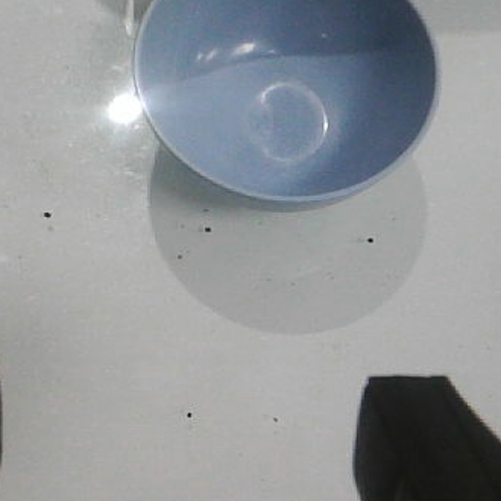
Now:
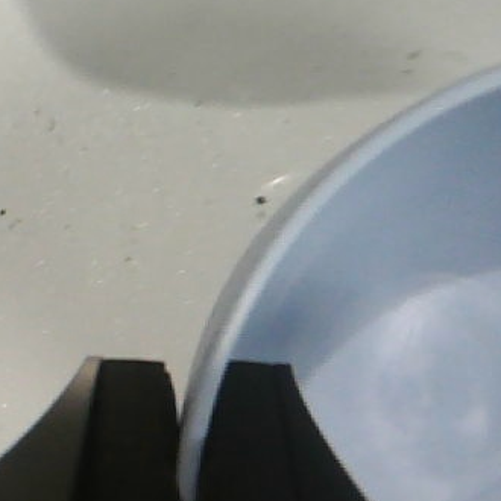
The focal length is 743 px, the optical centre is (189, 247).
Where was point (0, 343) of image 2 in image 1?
[64, 133]
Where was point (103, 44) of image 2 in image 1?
out of view
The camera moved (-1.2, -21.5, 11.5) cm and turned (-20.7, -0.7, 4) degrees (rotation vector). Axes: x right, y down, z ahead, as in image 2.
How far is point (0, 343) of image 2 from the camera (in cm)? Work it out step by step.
Match in image 1: (64, 133)
Lens distortion: small
Without the rotation = (64, 133) rotated by (20.7, 0.7, -4) degrees = (39, -161)
Parallax in y = -161 - 343 = -504 px
Pixels from centre = -161 - 247 = -408 px
Depth = (focal length × move down - pixels from centre × move ahead) / parallax = (743 × (-21.5) - (-408) × 11.5) / (-504) = (-15974.5 - (-4692)) / (-504) = -11282.5 / (-504) = 22.4 cm
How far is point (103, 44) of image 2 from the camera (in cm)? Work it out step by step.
Match in image 1: out of view, so can't triangulate
Estimated depth ≈ 21.8 cm
